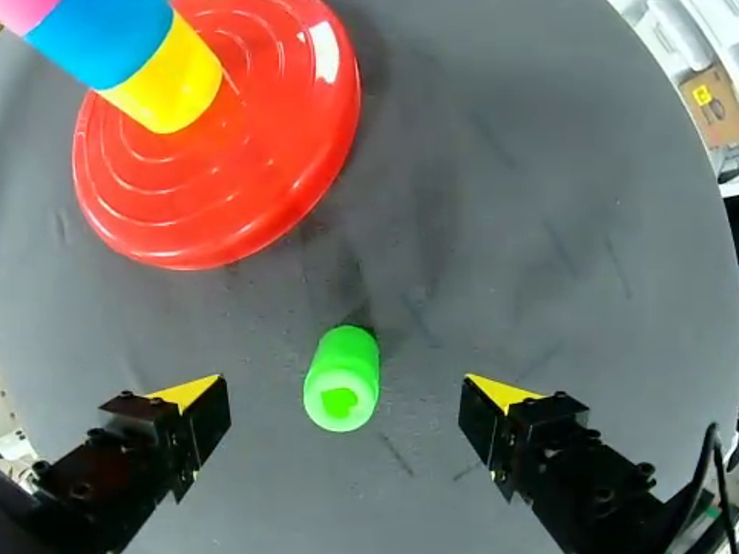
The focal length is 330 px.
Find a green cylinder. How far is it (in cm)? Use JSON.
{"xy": [341, 385], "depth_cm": 9.4}
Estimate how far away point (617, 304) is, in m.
0.14
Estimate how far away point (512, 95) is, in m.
0.14
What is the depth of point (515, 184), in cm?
13.9
